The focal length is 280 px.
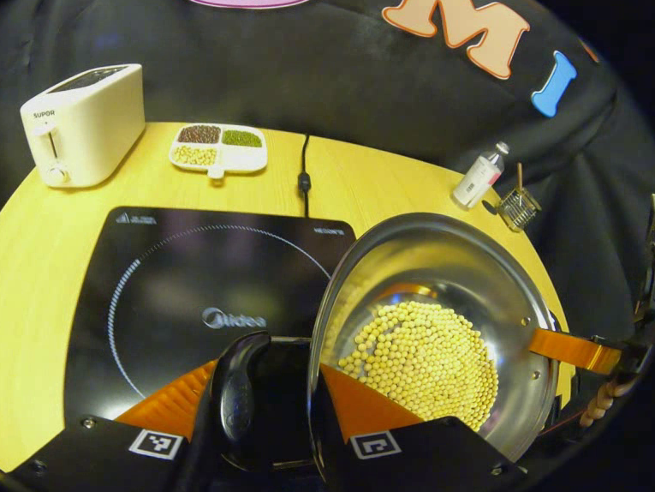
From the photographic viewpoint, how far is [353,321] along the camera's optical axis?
7.78 inches

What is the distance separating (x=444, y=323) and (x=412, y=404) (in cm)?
9.1

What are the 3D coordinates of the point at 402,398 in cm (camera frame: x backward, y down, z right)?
(-17.7, 13.0, 6.6)

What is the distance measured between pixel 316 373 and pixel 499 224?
665 mm

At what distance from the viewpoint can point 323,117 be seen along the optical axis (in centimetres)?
49.6

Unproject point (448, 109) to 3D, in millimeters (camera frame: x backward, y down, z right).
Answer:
(-477, -323, 277)

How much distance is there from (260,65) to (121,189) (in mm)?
336

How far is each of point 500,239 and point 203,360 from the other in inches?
24.56

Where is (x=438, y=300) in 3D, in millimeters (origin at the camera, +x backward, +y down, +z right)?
(-245, 57, 109)

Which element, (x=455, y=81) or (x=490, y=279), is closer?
(x=490, y=279)

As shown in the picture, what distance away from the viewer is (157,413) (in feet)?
0.225

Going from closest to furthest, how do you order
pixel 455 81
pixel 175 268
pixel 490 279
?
pixel 175 268
pixel 490 279
pixel 455 81

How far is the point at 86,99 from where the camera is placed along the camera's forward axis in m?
0.165

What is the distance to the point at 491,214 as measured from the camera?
602mm

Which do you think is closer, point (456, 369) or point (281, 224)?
point (456, 369)

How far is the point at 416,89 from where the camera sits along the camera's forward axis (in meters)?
0.444

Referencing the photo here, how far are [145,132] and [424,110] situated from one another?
0.552 m

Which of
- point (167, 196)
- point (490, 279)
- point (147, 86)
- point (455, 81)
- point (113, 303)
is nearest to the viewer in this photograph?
point (113, 303)

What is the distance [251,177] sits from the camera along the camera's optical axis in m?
0.373

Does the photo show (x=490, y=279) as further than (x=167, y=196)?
No

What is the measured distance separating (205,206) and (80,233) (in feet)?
0.532

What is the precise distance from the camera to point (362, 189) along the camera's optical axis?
0.452 metres

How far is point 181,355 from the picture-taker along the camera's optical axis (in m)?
0.164
